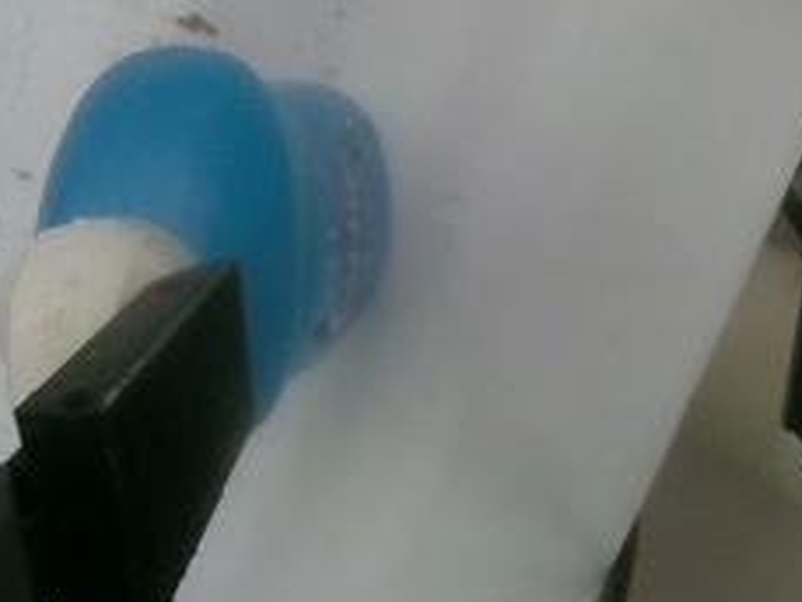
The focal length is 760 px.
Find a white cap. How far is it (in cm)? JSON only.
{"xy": [71, 299], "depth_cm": 9.9}
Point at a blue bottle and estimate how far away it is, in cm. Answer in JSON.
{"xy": [229, 208], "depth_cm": 14.1}
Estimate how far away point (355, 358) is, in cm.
31.5
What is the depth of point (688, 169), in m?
0.297
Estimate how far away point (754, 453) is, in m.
0.483
